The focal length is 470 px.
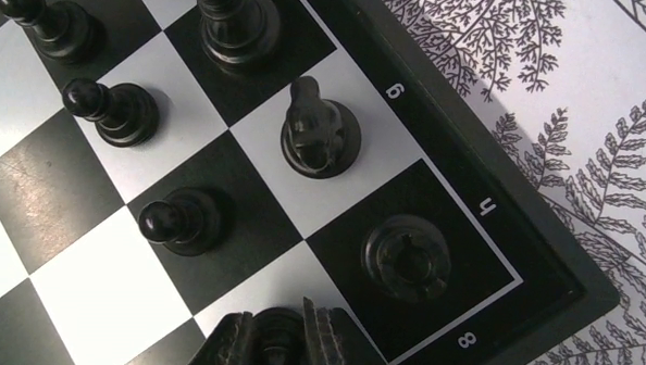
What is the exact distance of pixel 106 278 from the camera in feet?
0.36

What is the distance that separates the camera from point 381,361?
72mm

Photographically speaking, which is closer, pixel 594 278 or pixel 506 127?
pixel 594 278

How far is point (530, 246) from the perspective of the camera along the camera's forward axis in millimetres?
101

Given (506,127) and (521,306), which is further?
(506,127)

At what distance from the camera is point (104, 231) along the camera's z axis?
0.11 m

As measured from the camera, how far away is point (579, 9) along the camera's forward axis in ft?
0.40

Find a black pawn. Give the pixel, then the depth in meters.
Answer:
[280,341], 0.089 meters

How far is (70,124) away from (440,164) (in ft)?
0.30

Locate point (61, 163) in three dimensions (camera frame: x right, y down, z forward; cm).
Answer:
(-6.7, -0.5, 11.3)

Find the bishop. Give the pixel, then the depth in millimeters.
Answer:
(227, 5), 90 millimeters

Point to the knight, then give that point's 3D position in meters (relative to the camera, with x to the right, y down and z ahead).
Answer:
[320,134], at (-0.001, -0.008, 0.077)

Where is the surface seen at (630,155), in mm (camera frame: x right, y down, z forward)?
(73, -6, 117)

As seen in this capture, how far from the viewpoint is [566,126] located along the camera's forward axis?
0.12 meters

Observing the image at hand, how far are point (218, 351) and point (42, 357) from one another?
0.213ft

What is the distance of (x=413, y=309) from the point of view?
0.335 feet

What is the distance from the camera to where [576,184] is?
0.12m

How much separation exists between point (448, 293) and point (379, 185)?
27mm

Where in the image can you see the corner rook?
(405,256)

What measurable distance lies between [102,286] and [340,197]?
61 millimetres
